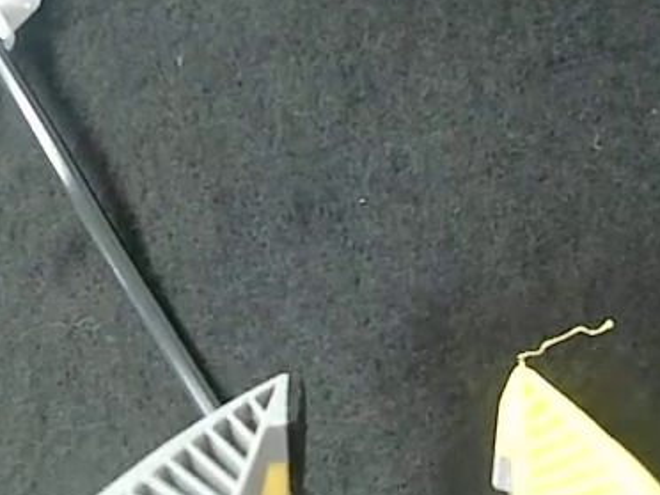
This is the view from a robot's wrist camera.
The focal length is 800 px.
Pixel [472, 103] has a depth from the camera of 5.9 inches.
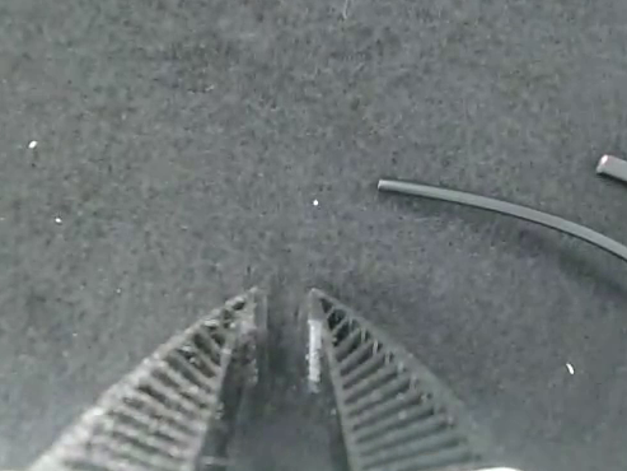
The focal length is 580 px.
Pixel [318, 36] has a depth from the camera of 5.5 inches.
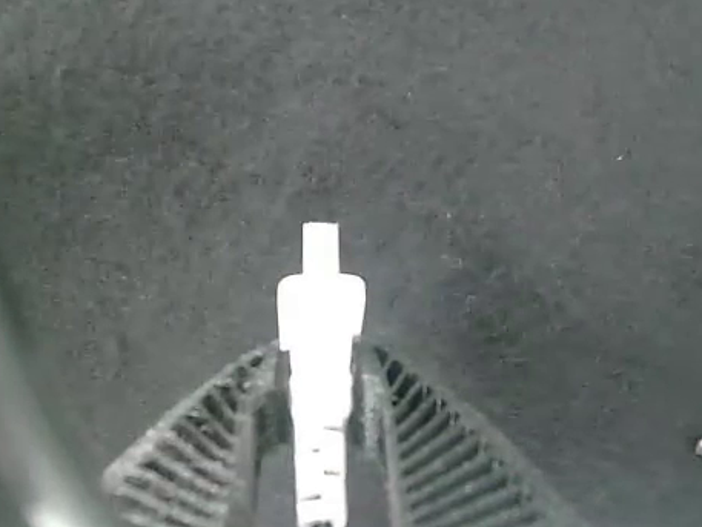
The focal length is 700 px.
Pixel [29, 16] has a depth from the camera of 7.4 inches.
